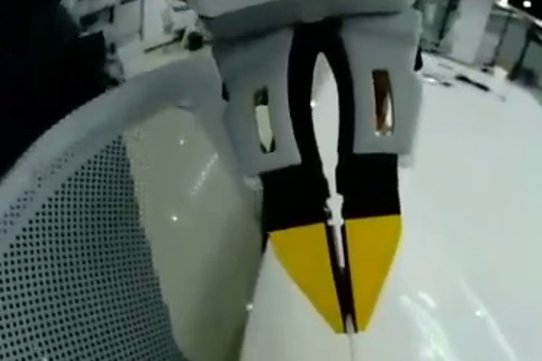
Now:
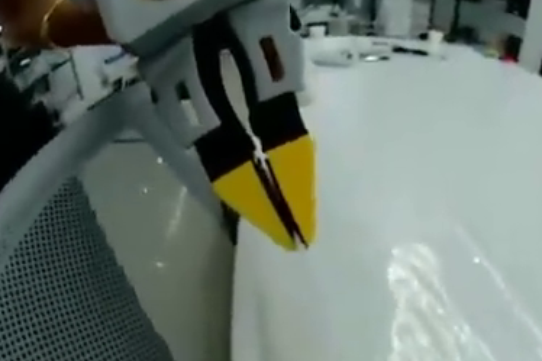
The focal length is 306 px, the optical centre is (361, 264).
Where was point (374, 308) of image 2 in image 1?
[381, 344]
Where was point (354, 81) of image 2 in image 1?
hidden
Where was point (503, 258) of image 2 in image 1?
[512, 316]
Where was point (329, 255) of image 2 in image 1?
hidden
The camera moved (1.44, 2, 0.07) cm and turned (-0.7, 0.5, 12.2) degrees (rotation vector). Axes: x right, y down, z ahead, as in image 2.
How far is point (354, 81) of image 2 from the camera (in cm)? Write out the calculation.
Match in image 1: hidden, so can't triangulate
Depth: about 58.5 cm
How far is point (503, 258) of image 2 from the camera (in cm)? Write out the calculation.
Match in image 1: (512, 316)
Lens distortion: too large to triangulate
Depth: about 25.3 cm
